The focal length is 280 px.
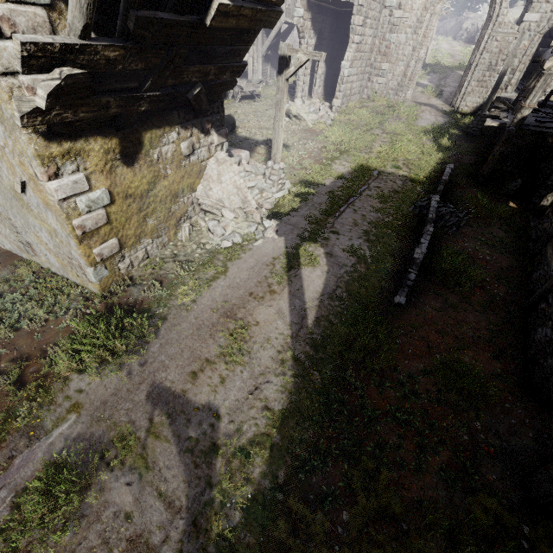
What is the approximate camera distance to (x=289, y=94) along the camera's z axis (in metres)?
24.2

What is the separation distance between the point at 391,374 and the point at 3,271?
10718mm

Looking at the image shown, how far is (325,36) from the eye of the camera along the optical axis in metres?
20.0

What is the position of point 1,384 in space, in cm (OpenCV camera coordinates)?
(-540, 211, 543)

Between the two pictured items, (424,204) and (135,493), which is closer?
(135,493)

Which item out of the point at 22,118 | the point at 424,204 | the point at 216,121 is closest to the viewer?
the point at 22,118

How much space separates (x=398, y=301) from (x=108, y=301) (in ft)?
25.0

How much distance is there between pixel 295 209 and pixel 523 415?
27.4 ft

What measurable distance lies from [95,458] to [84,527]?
0.89 m

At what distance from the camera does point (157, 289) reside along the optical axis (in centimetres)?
757

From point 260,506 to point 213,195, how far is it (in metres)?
8.46

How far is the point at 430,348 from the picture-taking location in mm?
6547

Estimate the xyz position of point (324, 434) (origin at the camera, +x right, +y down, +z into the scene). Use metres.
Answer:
(0.89, 2.94, 5.16)

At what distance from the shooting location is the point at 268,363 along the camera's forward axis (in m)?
6.00

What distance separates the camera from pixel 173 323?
6.63 m

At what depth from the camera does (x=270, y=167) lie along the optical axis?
1078 centimetres

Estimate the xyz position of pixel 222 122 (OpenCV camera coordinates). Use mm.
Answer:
(-1805, -5155, 9242)

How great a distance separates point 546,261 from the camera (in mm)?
7824

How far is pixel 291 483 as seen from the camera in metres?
4.61

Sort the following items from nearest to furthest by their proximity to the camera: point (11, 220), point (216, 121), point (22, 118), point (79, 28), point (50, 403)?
point (79, 28)
point (22, 118)
point (50, 403)
point (11, 220)
point (216, 121)

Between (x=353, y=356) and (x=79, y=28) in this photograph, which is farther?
(x=353, y=356)

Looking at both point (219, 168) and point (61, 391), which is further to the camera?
point (219, 168)

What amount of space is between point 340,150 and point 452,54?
36712 mm
